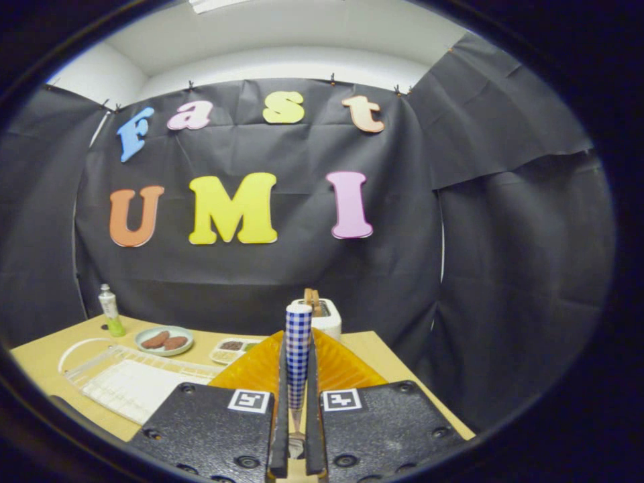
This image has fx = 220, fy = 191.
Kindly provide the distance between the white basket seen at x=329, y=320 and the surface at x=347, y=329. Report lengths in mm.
397 mm
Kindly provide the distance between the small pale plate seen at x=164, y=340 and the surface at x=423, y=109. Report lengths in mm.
1570 mm
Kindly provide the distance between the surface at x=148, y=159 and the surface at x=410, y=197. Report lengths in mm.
1175 mm
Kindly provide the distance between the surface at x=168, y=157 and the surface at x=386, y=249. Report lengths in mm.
1026 mm
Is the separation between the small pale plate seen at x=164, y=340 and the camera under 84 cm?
Yes
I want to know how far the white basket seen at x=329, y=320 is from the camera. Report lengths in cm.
46.3 cm
